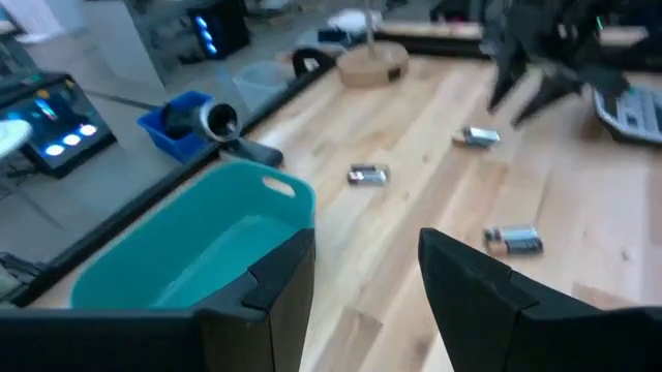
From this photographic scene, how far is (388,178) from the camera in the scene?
1.446 feet

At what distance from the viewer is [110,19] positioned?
3.089 meters

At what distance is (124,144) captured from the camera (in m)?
2.506

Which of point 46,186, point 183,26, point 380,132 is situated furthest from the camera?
point 183,26

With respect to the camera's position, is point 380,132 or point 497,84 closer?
point 497,84

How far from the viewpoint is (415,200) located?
1.324ft

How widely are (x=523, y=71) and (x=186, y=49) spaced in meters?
4.000

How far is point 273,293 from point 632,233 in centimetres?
40.5

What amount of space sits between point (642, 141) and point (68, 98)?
3.065 m

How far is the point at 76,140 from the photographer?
2464mm

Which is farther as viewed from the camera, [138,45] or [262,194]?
[138,45]

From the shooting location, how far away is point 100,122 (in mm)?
2584

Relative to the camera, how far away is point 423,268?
0.335ft

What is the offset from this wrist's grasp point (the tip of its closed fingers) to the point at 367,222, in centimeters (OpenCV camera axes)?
(2.9, 1.9, 28.0)

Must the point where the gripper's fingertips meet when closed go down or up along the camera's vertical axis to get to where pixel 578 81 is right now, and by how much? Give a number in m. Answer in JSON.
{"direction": "up", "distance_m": 0.135}

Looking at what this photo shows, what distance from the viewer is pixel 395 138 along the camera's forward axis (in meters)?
0.504

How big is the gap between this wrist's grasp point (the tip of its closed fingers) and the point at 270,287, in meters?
0.048

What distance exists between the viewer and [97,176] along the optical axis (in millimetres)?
2233

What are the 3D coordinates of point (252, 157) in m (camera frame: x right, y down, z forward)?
(-0.117, -0.046, 0.481)

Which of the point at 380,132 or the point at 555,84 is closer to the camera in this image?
the point at 555,84

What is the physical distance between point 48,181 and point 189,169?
2486mm

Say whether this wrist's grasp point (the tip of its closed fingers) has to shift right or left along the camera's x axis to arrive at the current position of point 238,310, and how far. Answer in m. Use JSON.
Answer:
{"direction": "left", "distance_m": 0.027}

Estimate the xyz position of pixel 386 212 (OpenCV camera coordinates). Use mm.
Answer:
(62, 27, 397)

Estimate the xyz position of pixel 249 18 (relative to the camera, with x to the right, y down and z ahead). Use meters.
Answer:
(-1.020, -2.078, 4.026)

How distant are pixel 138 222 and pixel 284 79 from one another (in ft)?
7.017

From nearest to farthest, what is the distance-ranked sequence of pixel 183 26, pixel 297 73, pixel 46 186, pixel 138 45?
1. pixel 297 73
2. pixel 46 186
3. pixel 138 45
4. pixel 183 26
